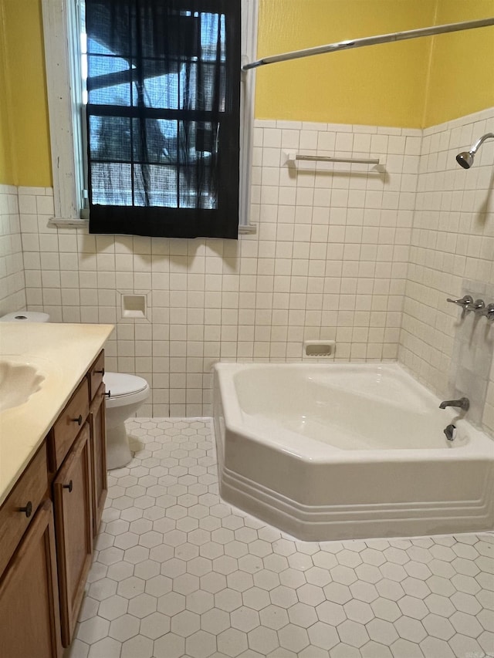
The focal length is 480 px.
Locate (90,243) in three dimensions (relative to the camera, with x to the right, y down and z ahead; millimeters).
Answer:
(-902, -494, 2770)

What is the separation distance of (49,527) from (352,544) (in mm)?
1333

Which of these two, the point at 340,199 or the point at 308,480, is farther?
the point at 340,199

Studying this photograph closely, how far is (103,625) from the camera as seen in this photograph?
1.57 metres

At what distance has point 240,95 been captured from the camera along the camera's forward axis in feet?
8.58

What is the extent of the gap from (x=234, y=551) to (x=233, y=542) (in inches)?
2.2

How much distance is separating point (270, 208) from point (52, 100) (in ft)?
4.31

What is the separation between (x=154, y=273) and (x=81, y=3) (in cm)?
147

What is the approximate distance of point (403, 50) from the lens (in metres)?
2.73

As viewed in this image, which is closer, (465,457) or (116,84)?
(465,457)

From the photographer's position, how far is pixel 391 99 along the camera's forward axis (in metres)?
2.79

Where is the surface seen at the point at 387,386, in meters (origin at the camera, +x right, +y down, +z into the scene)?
(0.86, 0.35, 2.92)

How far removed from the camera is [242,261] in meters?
2.89

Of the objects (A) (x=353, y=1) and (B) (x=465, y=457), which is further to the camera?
(A) (x=353, y=1)

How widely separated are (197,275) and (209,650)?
1.92 m

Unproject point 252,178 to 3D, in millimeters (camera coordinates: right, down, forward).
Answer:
(34, -875, 2789)

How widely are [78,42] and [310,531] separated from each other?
273 centimetres

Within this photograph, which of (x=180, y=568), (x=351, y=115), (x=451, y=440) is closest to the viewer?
(x=180, y=568)

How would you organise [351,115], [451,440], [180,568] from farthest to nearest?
[351,115], [451,440], [180,568]

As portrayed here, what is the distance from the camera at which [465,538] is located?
208cm

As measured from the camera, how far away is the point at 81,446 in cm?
151

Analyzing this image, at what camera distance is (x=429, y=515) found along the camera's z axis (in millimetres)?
2090

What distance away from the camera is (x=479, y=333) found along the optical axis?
2.27 meters
